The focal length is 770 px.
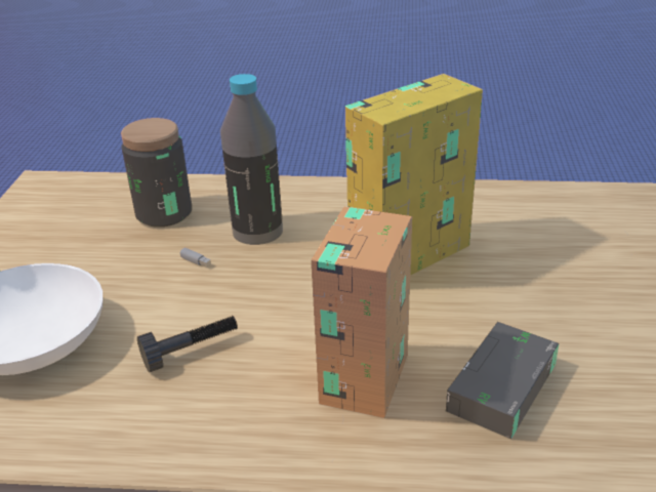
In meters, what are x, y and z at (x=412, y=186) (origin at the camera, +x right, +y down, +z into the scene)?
(0.092, -0.065, 0.830)

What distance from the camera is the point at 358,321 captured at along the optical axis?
65.8cm

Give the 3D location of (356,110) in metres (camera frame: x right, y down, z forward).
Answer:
(0.029, -0.140, 0.793)

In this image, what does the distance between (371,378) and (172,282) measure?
316 mm

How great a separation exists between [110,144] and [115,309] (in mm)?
2060

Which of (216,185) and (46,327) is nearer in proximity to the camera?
(46,327)

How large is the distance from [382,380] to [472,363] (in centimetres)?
9.7

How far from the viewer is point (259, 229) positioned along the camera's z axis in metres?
0.951

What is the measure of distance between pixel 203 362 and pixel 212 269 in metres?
0.164

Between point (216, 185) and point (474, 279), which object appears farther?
point (216, 185)

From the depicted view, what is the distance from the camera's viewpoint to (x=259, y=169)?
90.7 centimetres

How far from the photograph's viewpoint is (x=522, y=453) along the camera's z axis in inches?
26.47

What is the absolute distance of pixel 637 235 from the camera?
0.954 metres

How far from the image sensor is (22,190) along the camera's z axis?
3.605 ft

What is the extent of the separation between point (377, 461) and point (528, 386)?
155 millimetres

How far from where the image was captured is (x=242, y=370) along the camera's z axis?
0.774 m

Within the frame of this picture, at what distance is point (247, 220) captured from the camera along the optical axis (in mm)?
944

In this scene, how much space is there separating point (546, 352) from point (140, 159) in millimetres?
528

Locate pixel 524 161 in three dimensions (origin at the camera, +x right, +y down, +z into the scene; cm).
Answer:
(66.9, -28.8, 260.0)

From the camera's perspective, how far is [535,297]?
2.807 feet
